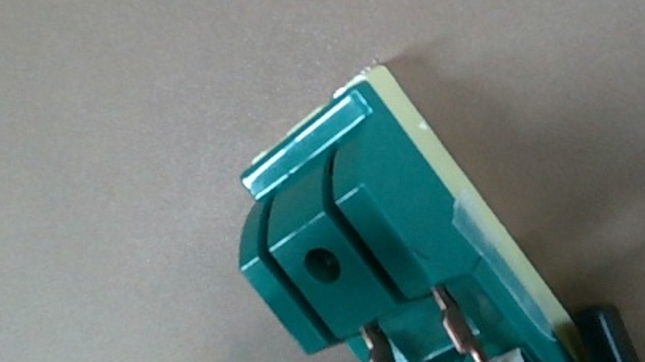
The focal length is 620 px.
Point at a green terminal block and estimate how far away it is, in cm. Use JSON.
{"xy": [370, 234], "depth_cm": 13.2}
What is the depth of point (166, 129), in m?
0.195
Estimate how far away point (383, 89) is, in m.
0.158
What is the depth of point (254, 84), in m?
0.181
